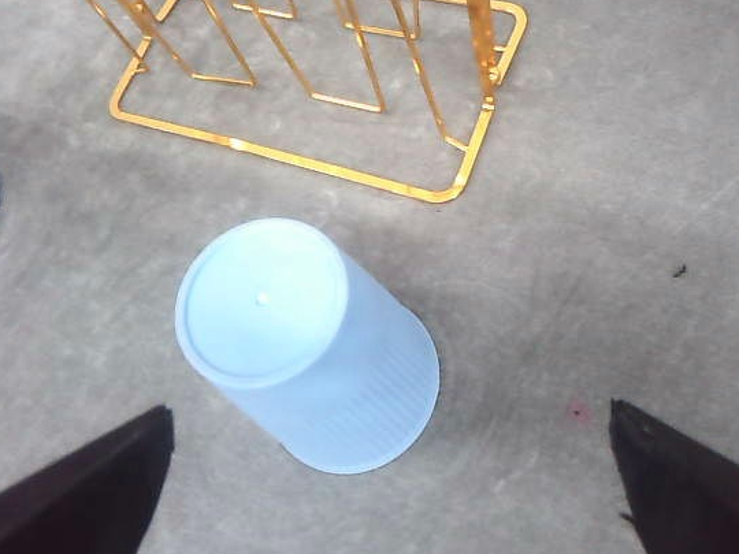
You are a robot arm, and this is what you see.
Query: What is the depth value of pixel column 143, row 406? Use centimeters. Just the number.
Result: 30.6
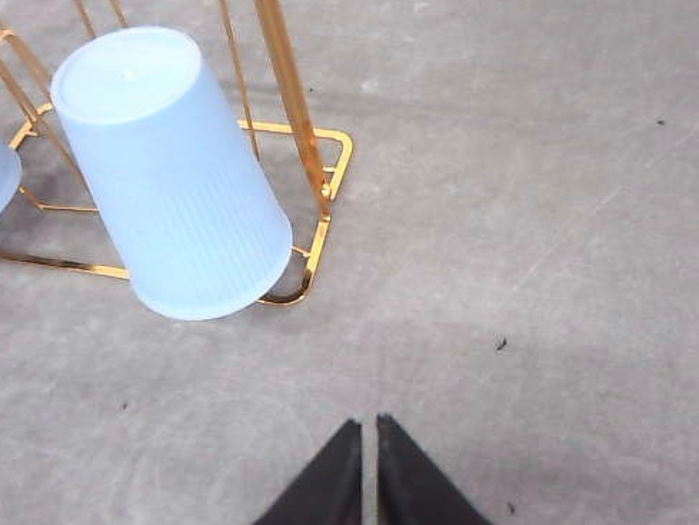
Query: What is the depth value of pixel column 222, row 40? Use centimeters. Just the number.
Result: 48.7
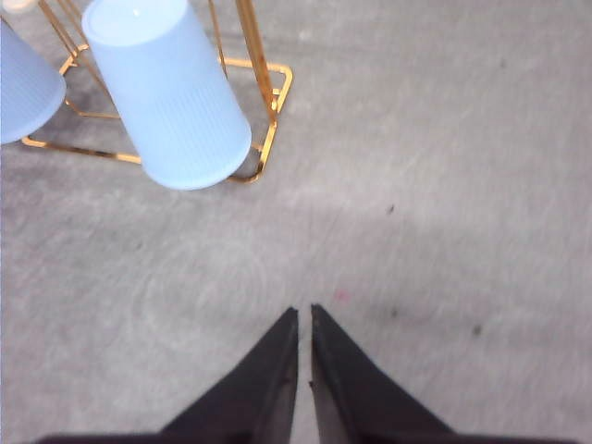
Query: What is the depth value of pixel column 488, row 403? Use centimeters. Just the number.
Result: 25.4
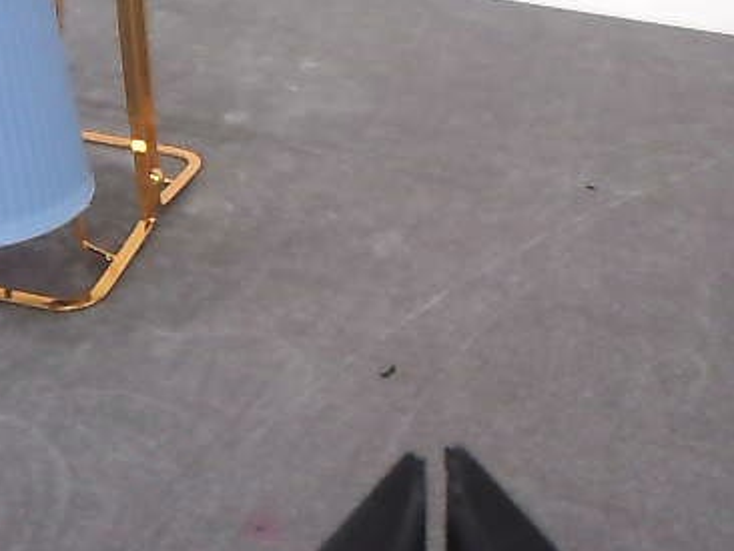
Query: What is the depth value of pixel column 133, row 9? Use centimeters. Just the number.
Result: 32.4
